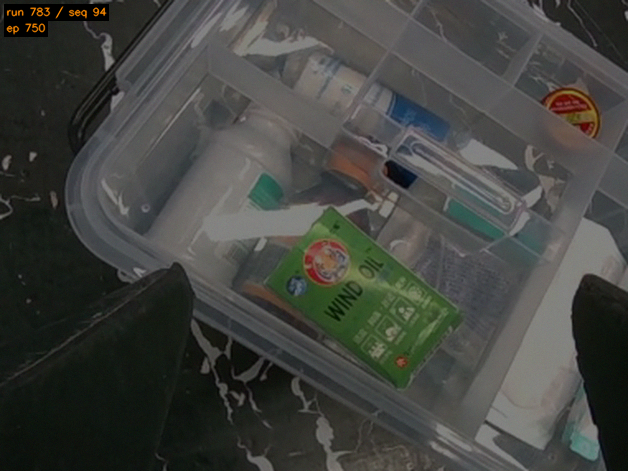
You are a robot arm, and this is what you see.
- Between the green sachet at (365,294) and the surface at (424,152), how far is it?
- 5.4 centimetres.
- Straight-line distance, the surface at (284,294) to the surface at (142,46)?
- 9.6 centimetres.
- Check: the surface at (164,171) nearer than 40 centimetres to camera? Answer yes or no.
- Yes.
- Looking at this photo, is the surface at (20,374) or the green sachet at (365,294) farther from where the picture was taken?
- The green sachet at (365,294).
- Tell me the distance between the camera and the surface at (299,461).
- 31.8 centimetres.
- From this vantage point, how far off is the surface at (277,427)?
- 32.0 centimetres.
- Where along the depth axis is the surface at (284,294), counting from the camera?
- 20.9 centimetres.
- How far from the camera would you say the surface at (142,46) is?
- 22.2 centimetres.
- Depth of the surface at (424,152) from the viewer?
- 22.3 centimetres.
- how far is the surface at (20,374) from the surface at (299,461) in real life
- 24.5 centimetres.
